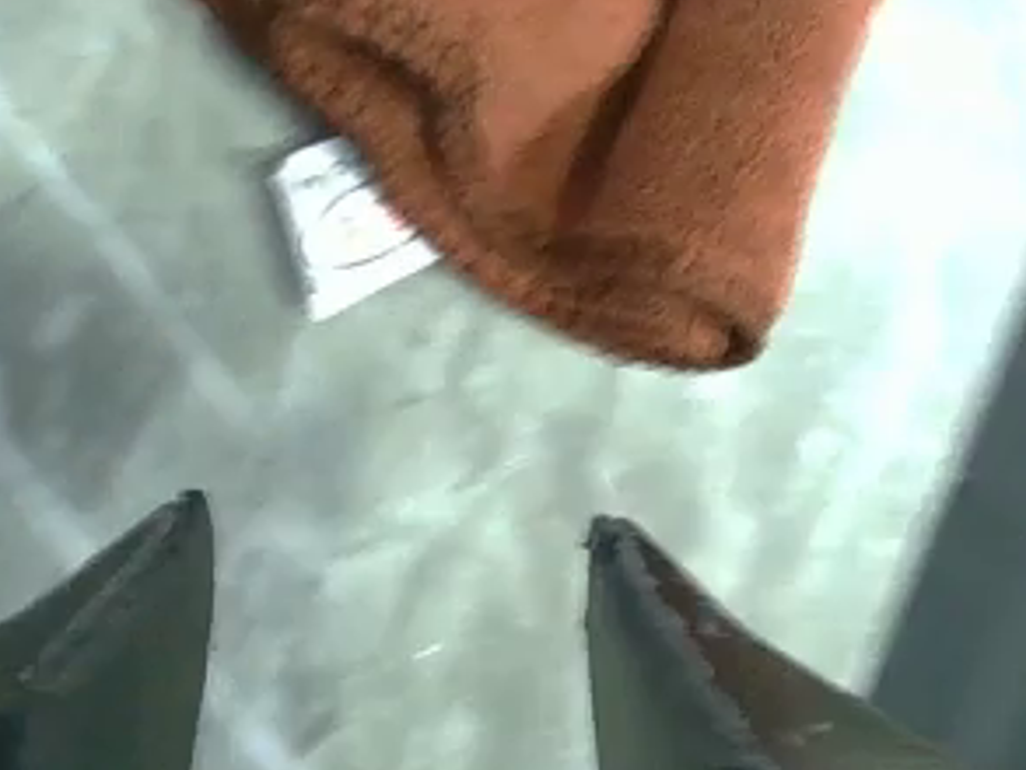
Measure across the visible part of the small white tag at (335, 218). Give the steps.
Actual span ≈ 2.5 cm
Endpoints: (299, 149), (373, 291)
Span in pixels = √((373 − 299)² + (291 − 149)²) = 160 px
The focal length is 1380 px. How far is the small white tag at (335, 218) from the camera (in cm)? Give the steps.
Depth = focal length × actual span / span in pixels = 1380 × 2.5 / 160 = 21.6 cm
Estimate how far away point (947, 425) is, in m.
0.329
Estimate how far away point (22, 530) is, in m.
0.183
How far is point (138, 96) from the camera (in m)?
0.185
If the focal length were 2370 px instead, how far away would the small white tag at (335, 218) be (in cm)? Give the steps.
Depth = focal length × actual span / span in pixels = 2370 × 2.5 / 160 = 37.0 cm
